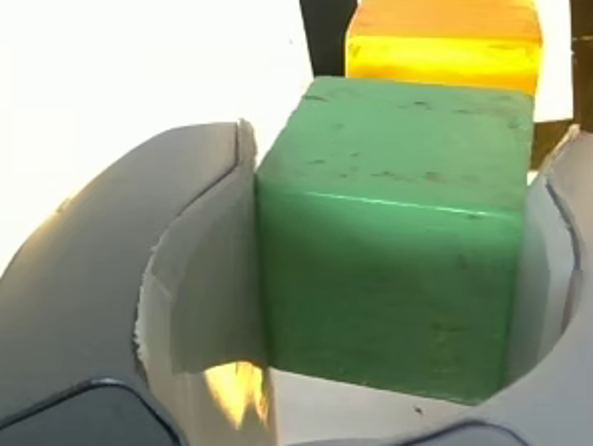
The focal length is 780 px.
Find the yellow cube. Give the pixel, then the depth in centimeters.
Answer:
(446,39), 16.0 centimeters

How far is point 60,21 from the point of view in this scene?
26.3cm

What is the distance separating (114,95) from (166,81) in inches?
0.83

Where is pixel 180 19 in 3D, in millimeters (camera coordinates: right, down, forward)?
(-38, -67, 255)

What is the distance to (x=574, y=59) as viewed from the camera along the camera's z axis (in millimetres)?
239

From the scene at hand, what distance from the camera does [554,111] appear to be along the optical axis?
0.814 ft

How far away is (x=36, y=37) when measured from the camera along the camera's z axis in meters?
0.268

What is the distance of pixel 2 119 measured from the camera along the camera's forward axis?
0.945 ft

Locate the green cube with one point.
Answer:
[396, 229]

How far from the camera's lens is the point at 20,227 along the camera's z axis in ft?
1.031

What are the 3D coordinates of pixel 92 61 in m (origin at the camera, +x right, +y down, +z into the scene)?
(-0.071, -0.057, 0.269)

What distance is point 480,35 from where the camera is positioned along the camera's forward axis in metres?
0.161

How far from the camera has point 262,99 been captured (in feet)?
0.868
